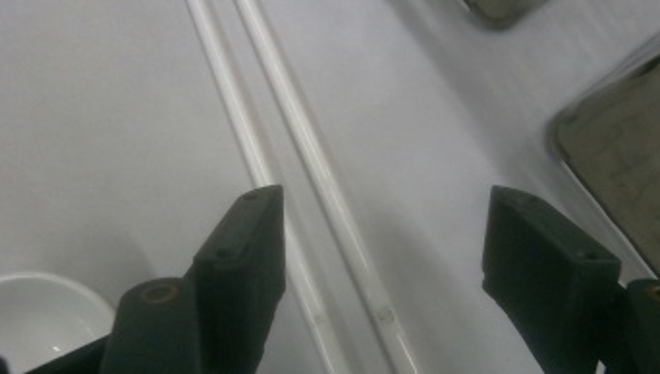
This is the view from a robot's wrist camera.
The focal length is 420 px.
1. From the camera, how far is pixel (413,91)? Tell me briefly.
I'd say 5.8 inches.
2. If I'm looking through this camera, how far away is pixel (76,168)? Tell me briefly.
The camera is 5.5 inches from pixel (76,168).
3. Along the viewing direction, how far away is pixel (116,213)? Tell me briefly.
About 5.4 inches.
